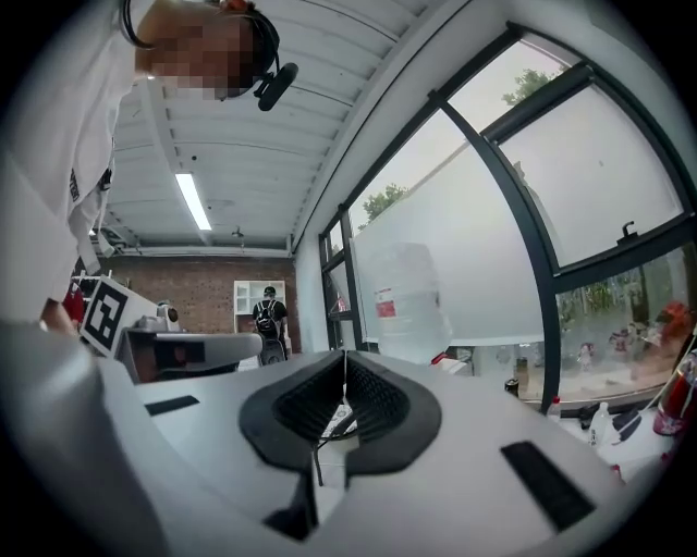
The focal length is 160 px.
Point to a bottle, then give the depth in feet. (410, 309), 1.7ft
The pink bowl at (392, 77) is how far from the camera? Pink bowl not found
